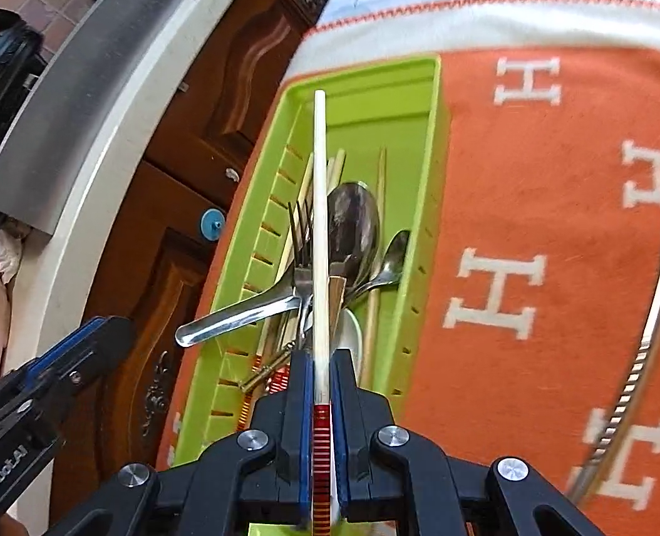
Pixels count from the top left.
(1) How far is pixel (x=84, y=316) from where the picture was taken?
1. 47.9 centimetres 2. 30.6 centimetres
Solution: 2. 30.6 centimetres
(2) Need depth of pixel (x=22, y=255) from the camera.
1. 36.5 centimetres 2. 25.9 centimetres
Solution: 1. 36.5 centimetres
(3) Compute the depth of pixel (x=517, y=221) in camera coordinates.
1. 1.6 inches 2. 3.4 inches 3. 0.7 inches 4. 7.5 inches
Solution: 4. 7.5 inches
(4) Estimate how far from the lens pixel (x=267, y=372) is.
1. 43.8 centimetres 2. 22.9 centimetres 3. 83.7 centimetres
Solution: 2. 22.9 centimetres
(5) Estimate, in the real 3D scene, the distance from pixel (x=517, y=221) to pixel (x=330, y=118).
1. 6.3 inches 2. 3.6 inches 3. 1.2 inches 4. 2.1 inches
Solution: 1. 6.3 inches
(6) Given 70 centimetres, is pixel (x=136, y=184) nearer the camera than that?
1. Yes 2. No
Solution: 1. Yes
